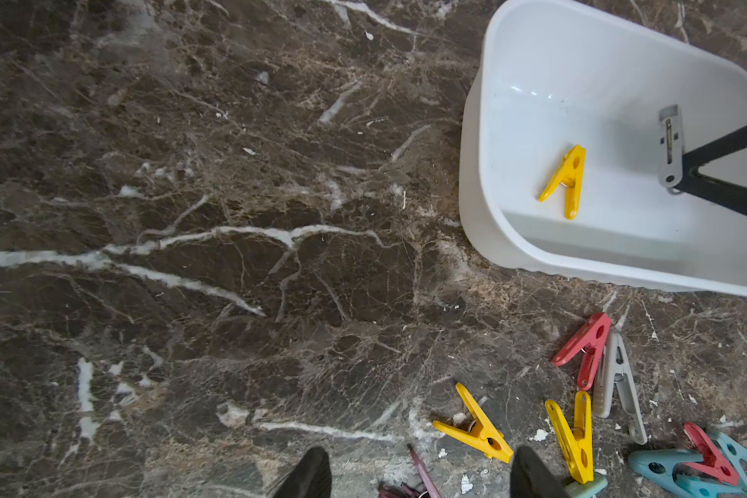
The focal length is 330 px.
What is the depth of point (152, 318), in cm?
18.4
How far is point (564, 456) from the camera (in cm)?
23.6
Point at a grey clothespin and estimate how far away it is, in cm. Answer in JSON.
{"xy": [616, 376], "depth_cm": 24.9}
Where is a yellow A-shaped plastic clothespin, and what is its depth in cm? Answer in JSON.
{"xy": [574, 439], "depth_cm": 22.6}
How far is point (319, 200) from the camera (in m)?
0.216
